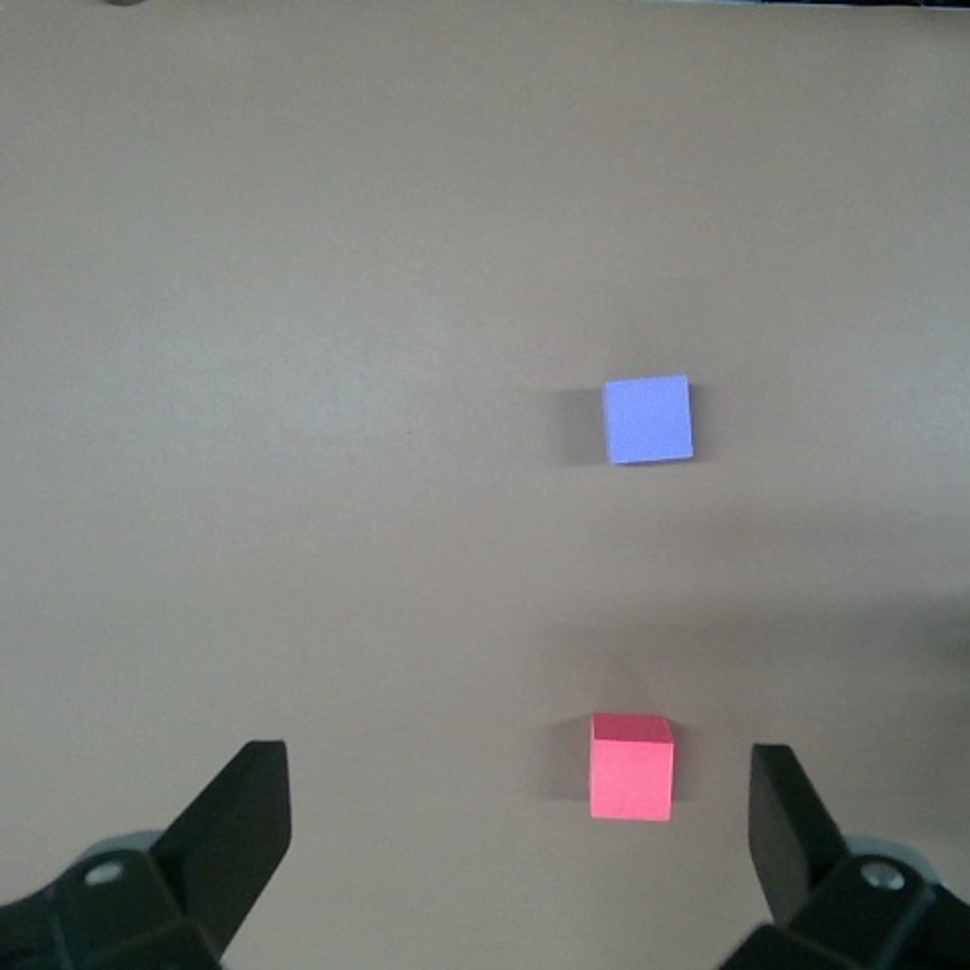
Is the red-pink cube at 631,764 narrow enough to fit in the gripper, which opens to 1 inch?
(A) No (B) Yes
(A) No
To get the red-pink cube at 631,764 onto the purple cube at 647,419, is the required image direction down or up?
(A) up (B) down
(A) up
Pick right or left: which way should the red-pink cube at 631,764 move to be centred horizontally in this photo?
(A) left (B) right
(A) left
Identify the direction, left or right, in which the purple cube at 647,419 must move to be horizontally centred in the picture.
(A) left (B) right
(A) left
